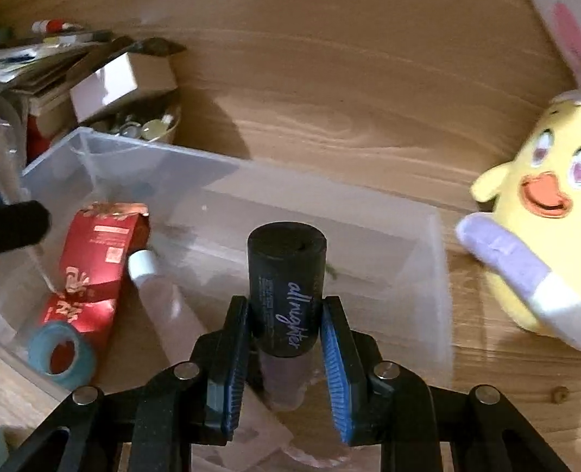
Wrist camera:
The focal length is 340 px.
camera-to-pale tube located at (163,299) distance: 17.9cm
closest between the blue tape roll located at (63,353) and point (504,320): the blue tape roll located at (63,353)
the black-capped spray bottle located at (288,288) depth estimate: 10.3cm
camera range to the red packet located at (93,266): 19.0cm
